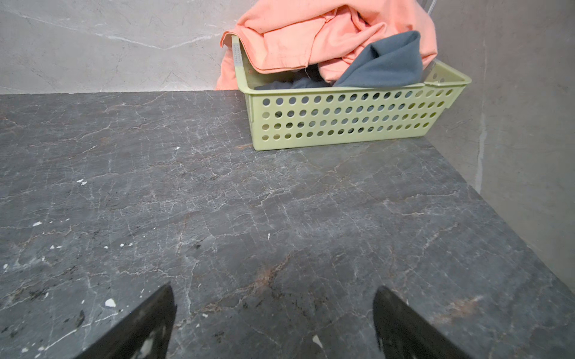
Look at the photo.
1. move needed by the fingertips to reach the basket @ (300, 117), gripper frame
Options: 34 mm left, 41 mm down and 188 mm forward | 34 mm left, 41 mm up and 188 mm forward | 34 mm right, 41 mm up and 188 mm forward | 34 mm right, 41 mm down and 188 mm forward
34 mm right, 41 mm up and 188 mm forward
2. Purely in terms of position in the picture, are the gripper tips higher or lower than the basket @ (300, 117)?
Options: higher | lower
lower
